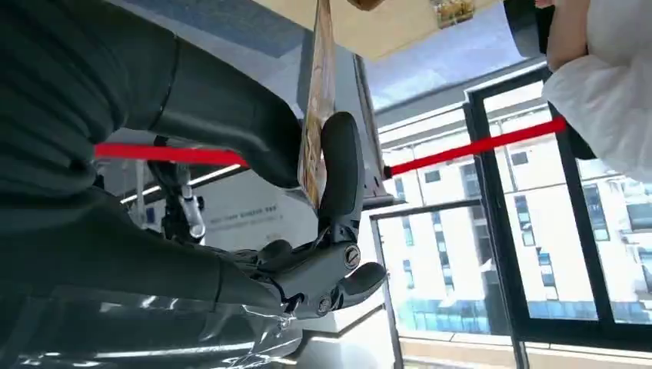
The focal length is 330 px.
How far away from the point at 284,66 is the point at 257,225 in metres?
2.137

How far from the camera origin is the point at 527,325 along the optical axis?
10.640ft

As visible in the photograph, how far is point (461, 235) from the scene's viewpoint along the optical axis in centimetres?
378.2

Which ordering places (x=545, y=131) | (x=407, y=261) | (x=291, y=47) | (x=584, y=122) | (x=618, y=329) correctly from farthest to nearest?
(x=407, y=261)
(x=618, y=329)
(x=291, y=47)
(x=545, y=131)
(x=584, y=122)

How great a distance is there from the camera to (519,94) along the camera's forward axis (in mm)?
3286

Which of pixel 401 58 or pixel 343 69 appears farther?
pixel 401 58

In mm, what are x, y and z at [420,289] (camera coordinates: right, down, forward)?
(1153, 1256, 4066)

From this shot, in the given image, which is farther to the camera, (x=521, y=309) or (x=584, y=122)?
(x=521, y=309)

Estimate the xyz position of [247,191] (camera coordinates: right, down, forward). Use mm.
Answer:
(-963, 57, 4065)

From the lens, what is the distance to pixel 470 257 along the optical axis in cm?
373.1

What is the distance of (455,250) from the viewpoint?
383.5 centimetres

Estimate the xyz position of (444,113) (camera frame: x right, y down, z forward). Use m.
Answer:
(1.322, -0.828, 3.719)

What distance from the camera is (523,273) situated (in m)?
3.305

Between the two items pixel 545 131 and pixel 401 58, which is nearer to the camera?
pixel 545 131

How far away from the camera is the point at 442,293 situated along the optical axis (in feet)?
12.889

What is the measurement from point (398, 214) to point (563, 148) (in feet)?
6.146

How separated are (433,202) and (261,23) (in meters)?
2.924

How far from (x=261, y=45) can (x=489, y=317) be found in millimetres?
3561

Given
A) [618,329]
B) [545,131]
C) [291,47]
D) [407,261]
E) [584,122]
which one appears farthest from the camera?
[407,261]

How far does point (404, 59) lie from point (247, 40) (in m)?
1.242

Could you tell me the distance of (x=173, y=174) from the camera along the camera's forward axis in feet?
7.926

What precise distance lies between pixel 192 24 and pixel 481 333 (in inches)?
156.89

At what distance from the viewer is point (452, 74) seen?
3078mm
